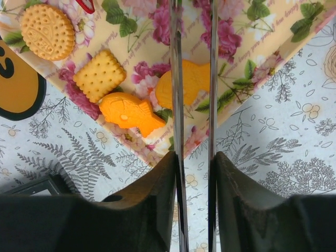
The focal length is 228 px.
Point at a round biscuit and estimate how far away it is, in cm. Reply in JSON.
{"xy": [46, 32], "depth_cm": 20.2}
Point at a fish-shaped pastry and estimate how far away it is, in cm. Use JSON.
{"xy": [192, 78], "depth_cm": 20.0}
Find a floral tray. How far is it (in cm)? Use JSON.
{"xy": [245, 31], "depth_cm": 19.6}
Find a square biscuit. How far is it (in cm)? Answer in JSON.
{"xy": [99, 74], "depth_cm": 21.2}
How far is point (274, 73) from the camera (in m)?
0.210
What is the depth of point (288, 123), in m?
0.224
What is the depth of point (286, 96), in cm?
21.5
